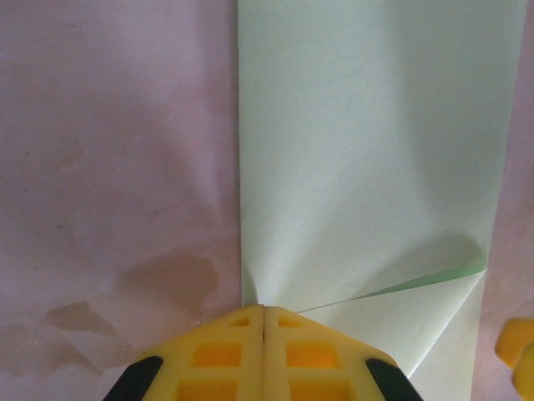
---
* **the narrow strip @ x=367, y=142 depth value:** 9.5 centimetres
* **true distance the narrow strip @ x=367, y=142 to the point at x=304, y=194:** 2.4 centimetres
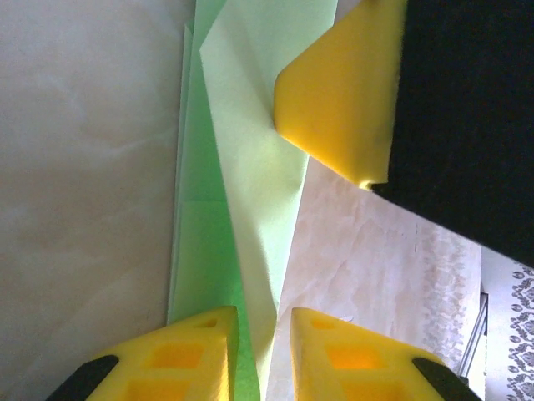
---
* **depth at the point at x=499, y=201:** 4.9 centimetres
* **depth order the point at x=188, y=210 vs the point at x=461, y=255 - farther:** the point at x=461, y=255
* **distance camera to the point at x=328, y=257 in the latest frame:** 14.8 centimetres
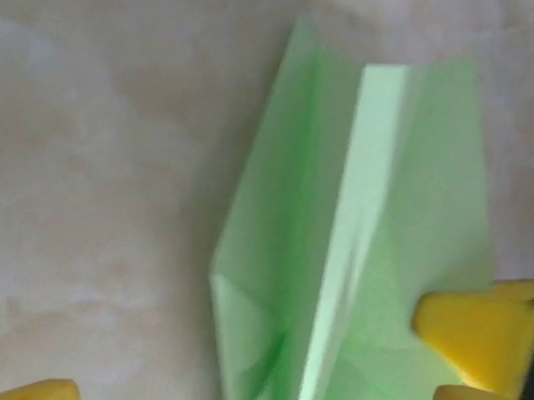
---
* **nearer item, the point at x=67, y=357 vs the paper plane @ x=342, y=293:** the point at x=67, y=357
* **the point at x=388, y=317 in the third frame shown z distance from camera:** 18.2 centimetres
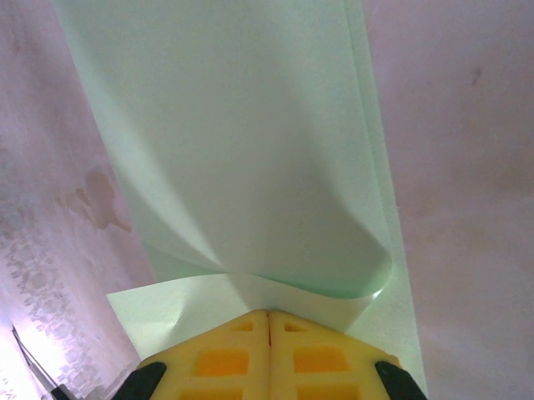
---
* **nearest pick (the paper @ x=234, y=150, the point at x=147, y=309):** the paper @ x=234, y=150
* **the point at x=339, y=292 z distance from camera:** 7.4 centimetres
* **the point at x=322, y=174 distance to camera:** 6.6 centimetres
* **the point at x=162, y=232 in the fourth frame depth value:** 11.5 centimetres
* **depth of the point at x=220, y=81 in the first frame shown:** 7.8 centimetres
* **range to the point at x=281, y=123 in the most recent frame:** 6.9 centimetres
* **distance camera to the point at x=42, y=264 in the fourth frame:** 26.1 centimetres
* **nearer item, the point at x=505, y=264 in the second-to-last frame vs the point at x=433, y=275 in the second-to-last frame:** the point at x=433, y=275 in the second-to-last frame
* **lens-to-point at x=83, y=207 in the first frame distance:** 7.3 centimetres
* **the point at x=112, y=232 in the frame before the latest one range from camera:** 14.8 centimetres
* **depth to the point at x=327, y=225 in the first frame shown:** 9.6 centimetres
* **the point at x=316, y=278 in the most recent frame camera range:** 7.6 centimetres
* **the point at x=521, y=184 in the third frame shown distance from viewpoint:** 30.9 centimetres
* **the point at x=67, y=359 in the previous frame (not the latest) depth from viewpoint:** 14.1 centimetres
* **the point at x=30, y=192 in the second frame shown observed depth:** 6.2 centimetres
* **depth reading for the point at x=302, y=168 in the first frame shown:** 9.0 centimetres
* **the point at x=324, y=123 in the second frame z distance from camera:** 6.7 centimetres
